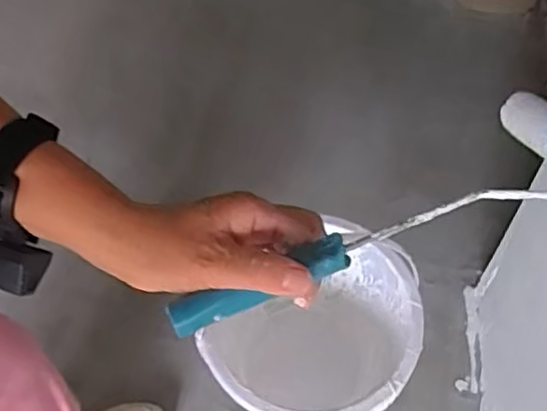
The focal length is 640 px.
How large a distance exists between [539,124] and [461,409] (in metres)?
0.822

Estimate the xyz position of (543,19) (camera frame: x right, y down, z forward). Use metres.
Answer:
(0.666, -0.459, 1.545)

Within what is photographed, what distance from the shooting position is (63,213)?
376 mm

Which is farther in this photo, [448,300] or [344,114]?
[344,114]

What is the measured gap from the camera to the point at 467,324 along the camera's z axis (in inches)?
47.32

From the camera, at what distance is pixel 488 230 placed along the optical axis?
1276mm

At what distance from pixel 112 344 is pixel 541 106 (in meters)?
0.932

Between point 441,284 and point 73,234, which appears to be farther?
point 441,284

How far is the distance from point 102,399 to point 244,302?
0.851 metres

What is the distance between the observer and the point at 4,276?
405 millimetres

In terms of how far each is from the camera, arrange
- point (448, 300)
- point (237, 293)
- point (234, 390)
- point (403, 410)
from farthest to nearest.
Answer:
point (448, 300), point (403, 410), point (234, 390), point (237, 293)

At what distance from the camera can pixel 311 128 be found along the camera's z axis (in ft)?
5.551

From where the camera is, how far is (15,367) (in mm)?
655

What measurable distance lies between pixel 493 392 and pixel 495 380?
0.021 m

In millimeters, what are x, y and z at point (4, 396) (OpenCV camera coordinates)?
(-270, 192, 652)

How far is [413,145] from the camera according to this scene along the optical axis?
1.492 m

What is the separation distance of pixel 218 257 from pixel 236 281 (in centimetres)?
1.7

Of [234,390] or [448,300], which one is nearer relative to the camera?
[234,390]

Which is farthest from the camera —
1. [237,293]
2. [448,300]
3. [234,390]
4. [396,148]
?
[396,148]

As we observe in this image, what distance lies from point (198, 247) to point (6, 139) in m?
0.131

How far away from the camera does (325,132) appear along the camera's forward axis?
1.631 metres

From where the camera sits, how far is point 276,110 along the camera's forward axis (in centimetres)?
200.9

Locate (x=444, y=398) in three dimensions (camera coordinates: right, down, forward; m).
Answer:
(0.305, 0.344, 1.126)
